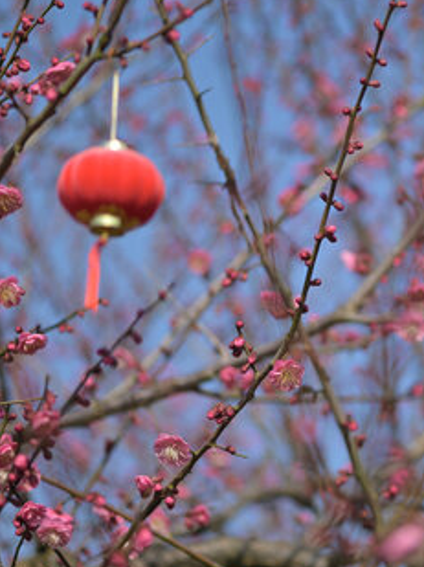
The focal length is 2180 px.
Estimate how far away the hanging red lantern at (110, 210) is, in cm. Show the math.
Opposite edges: (164, 179), (83, 306)
Real span ≈ 30.7 cm
Span in the image = √((164 - 83)² + (306 - 179)²) = 151 px
Distance from the camera = focal length × real span / span in the image = 2180 × 30.7 / 151 = 443.2 cm
